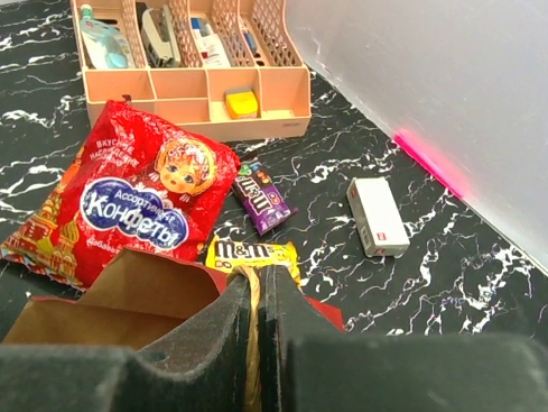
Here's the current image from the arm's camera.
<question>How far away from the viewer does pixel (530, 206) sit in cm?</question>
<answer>67.0cm</answer>
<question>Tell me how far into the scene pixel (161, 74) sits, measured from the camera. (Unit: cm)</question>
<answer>61.4cm</answer>
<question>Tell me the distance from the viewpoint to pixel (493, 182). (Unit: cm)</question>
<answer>69.8cm</answer>
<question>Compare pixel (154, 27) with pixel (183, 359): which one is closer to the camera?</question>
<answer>pixel (183, 359)</answer>
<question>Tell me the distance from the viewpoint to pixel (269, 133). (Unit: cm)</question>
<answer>69.7cm</answer>
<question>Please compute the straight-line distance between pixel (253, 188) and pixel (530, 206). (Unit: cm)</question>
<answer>43.1cm</answer>
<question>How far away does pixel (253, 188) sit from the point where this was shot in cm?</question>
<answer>60.9cm</answer>
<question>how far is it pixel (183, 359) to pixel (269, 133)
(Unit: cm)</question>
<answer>63.9cm</answer>
